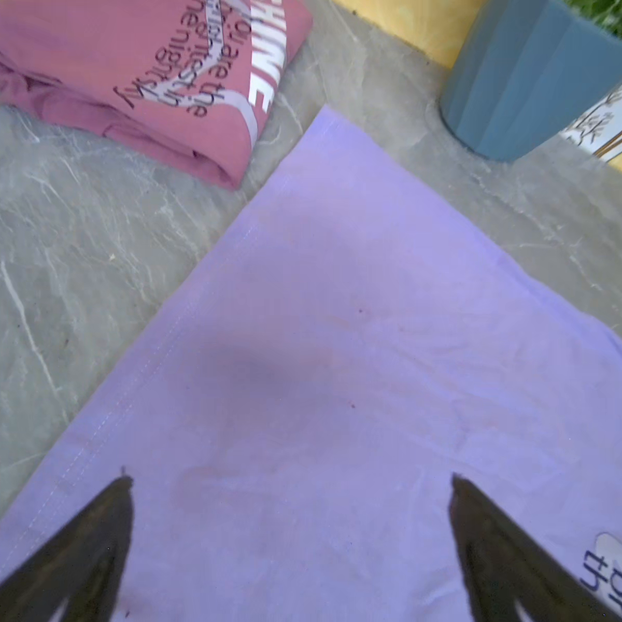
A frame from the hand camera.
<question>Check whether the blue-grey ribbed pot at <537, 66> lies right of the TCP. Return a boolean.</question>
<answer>true</answer>
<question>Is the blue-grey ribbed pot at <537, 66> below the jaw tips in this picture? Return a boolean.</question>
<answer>false</answer>
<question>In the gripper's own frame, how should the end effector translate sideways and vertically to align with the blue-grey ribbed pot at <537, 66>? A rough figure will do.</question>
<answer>19 centimetres right / 12 centimetres up</answer>
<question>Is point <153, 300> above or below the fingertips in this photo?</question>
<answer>above</answer>
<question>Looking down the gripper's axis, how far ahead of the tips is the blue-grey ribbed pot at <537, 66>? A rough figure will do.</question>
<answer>~25 centimetres</answer>
